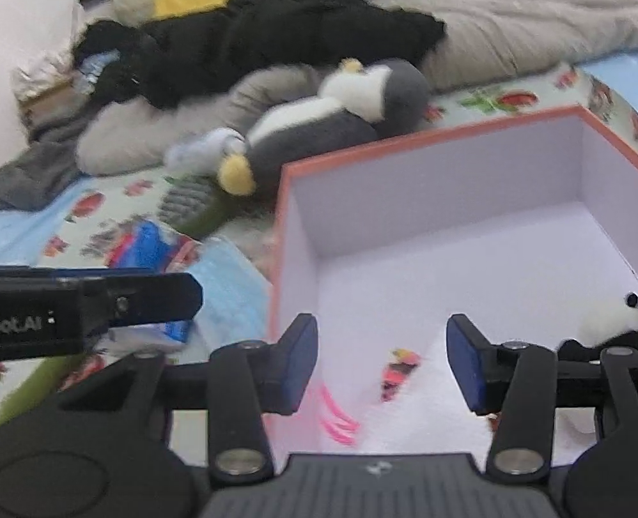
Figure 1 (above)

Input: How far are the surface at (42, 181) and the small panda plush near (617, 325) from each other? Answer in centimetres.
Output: About 102.1 centimeters.
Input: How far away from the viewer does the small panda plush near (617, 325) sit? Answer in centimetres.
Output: About 27.8 centimeters.
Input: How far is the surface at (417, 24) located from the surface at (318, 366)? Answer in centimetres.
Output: About 54.6 centimeters.
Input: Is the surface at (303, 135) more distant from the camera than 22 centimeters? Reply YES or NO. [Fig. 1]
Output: YES.
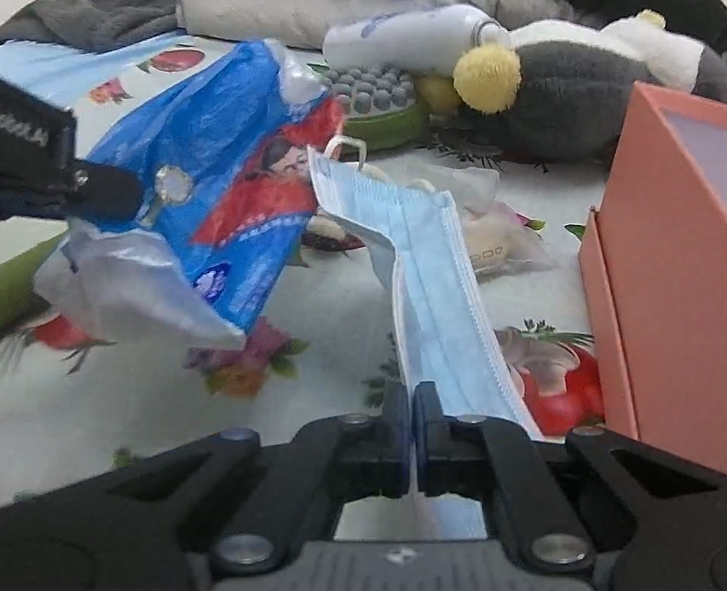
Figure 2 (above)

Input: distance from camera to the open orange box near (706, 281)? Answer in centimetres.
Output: About 15.6 centimeters.
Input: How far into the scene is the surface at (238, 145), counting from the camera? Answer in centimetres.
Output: About 22.9 centimeters.
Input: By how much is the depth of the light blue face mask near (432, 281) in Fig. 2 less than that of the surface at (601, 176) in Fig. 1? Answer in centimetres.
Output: 20.6 centimeters.
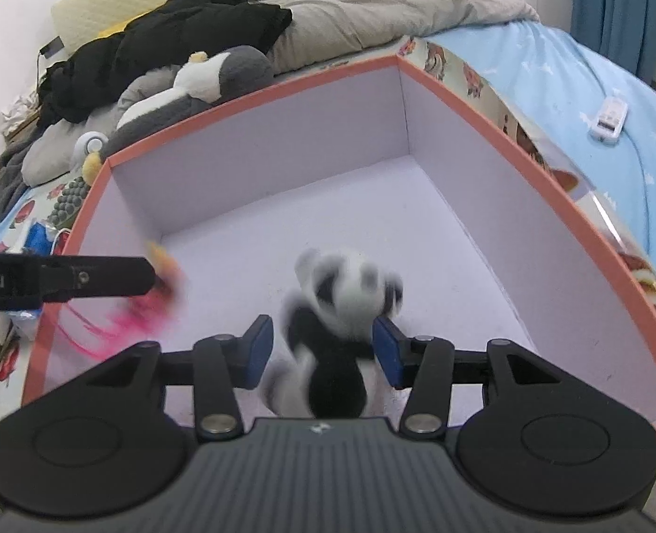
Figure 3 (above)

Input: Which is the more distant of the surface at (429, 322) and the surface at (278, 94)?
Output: The surface at (278, 94).
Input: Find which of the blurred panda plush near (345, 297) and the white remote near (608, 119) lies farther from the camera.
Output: The white remote.
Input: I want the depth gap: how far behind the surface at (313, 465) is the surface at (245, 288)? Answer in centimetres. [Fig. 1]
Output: About 42.6 centimeters.
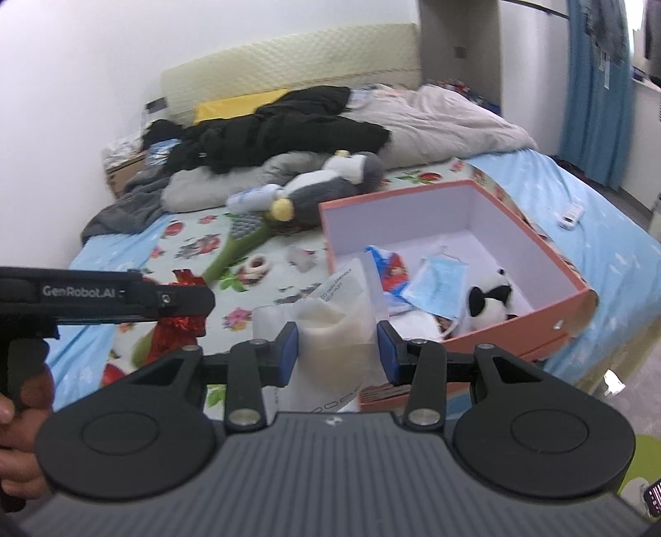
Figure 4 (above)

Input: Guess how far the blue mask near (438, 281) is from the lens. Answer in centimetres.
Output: About 47.9 centimeters.
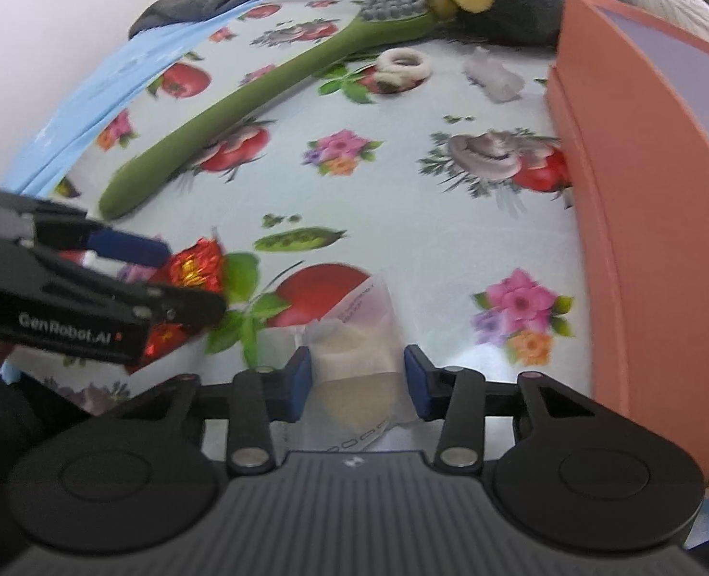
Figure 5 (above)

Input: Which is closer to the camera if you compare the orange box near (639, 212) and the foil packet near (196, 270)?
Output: The orange box.
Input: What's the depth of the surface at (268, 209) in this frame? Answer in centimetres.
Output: About 24.2 centimeters.
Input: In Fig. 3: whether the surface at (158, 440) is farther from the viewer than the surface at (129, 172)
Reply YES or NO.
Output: NO.
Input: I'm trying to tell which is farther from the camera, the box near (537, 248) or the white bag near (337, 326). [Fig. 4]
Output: The box.
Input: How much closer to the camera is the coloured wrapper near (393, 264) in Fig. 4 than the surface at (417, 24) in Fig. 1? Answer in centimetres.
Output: 15.1 centimeters.
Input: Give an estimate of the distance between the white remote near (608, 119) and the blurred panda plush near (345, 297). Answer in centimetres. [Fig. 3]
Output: About 44.9 centimeters.
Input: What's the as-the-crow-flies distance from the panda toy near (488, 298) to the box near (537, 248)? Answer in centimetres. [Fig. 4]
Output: About 11.1 centimeters.
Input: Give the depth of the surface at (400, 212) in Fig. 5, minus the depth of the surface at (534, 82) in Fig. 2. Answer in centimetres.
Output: -11.0 centimeters.
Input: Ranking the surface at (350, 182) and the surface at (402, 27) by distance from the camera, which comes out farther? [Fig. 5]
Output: The surface at (402, 27).
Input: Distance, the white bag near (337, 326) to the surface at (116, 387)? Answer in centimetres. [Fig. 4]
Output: About 10.7 centimeters.
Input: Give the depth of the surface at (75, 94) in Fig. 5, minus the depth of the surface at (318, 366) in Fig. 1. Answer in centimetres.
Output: 9.1 centimeters.
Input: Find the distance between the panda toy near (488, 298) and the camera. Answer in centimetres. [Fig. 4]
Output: About 38.4 centimeters.
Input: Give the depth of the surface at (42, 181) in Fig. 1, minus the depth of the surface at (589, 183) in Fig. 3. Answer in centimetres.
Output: 71.5 centimeters.
